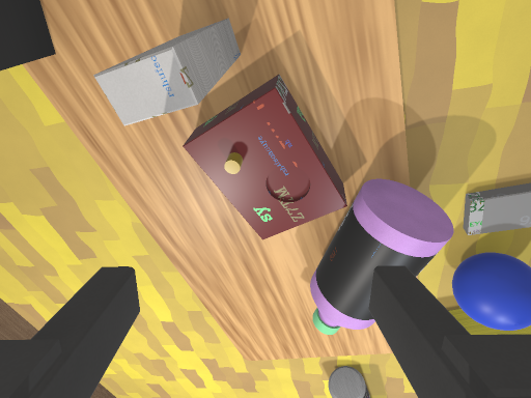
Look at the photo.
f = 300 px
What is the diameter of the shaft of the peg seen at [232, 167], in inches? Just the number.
0.4
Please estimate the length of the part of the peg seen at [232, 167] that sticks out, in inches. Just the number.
0.4
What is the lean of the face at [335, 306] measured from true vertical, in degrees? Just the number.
57
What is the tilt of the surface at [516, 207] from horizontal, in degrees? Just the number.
0
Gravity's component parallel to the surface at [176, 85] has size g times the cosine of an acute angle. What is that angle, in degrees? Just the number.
90
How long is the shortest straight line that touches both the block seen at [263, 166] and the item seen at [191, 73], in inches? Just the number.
1.0
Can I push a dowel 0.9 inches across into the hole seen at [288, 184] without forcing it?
yep
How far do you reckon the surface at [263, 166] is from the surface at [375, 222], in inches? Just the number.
3.4
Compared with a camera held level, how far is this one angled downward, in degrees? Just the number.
53
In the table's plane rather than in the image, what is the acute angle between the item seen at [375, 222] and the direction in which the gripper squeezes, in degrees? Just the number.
77
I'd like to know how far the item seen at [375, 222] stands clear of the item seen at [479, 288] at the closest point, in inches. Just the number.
2.1
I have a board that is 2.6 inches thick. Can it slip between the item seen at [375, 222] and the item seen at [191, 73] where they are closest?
yep
